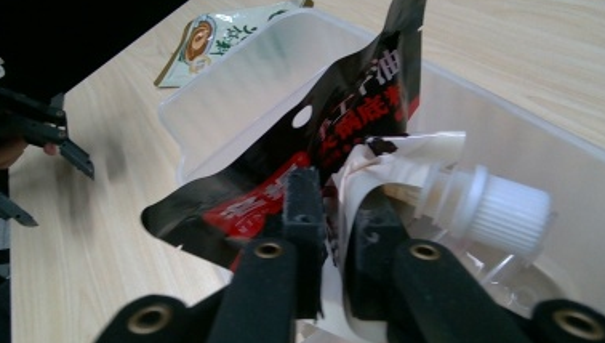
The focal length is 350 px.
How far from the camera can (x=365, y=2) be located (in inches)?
14.92

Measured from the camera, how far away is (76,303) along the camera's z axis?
28.1 centimetres

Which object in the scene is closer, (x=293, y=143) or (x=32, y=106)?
(x=293, y=143)

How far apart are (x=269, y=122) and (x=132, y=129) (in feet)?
0.72

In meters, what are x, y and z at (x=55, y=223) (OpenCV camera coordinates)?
(-0.255, 0.054, 0.350)

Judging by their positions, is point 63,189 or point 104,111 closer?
point 63,189

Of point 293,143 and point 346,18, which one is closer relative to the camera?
point 293,143

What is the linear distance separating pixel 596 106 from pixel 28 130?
1.490 ft

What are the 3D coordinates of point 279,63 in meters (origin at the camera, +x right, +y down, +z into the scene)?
(-0.018, -0.081, 0.259)

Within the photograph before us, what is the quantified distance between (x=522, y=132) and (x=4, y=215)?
0.37m

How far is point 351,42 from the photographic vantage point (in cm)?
21.2

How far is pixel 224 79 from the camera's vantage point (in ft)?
0.81

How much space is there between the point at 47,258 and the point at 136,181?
110 millimetres

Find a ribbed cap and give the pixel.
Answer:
[498, 209]

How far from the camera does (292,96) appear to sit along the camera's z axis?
25.5cm

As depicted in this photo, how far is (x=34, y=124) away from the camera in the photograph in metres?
0.32

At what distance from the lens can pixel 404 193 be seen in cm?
9.1

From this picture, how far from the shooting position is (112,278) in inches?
11.12
